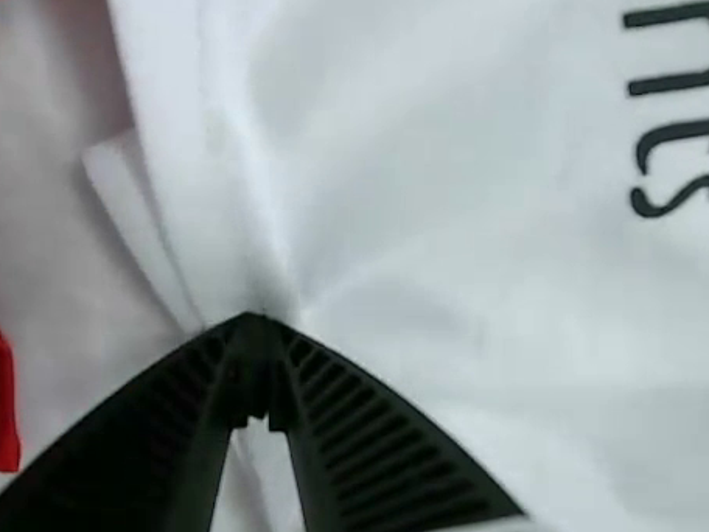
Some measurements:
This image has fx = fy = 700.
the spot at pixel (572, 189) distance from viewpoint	0.12 metres
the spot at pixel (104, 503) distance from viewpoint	0.09 metres
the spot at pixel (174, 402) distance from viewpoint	0.10 metres
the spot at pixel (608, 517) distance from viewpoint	0.15 metres
